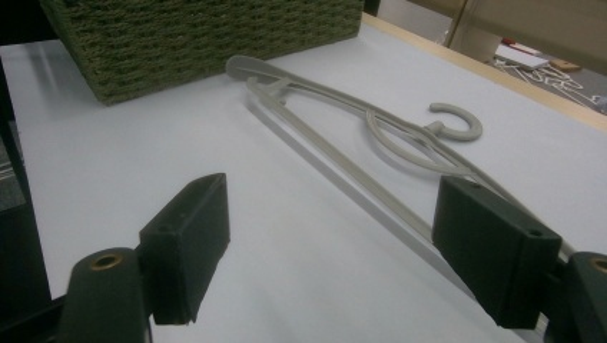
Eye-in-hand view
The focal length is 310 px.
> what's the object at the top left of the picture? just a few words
a green woven basket
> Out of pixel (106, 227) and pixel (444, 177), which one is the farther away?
Pixel (106, 227).
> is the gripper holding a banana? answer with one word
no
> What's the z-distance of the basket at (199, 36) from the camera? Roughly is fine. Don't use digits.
Thirty-four centimetres.
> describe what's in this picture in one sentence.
a robot gripper's two dark fingers are over a white surface with a grey plastic clothes hanger lying on it and a green woven basket behind.
